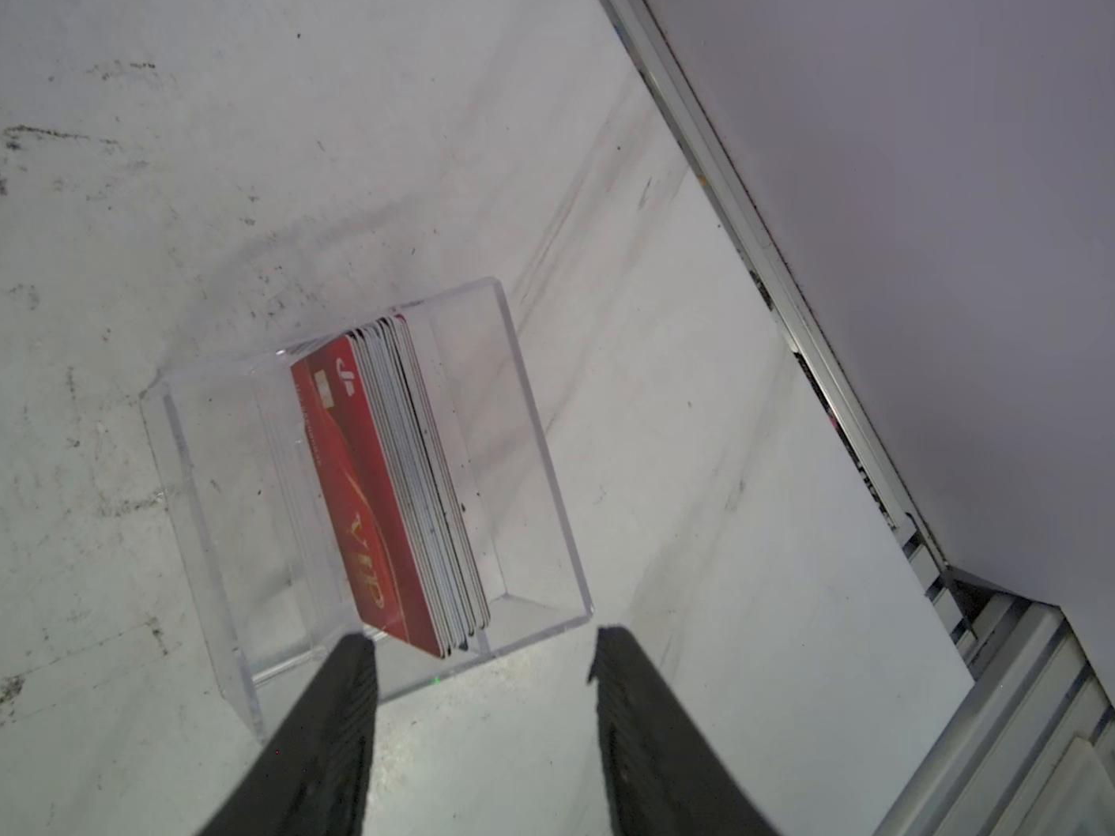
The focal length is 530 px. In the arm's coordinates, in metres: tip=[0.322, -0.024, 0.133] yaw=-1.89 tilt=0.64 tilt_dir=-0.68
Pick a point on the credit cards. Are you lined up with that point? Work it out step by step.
Credit cards: at (429, 487)
Where the gripper would land if lowered vertically: (435, 584)
Gap right in the picture ≈ -0.002 m
Gap up in the picture ≈ 0.023 m
Picture right, in the arm's axes = (cos(yaw), sin(yaw)) = (cos(-1.89), sin(-1.89)) = (-0.314, -0.949)
Picture up, in the arm's axes = (-sin(yaw), cos(yaw)) = (0.949, -0.314)
Move = gap right × picture right + gap up × picture up = -0.002 × (-0.314, -0.949) + 0.023 × (0.949, -0.314) = (0.022, -0.005) m
Target = tip + move = (0.322, -0.024) + (0.022, -0.005) = (0.344, -0.029) m
Distance to move = √(0.022² + (-0.005)²) = 0.023 m
Lined up (within 0.02 m)? 0.023 ≥ 0.02, so no
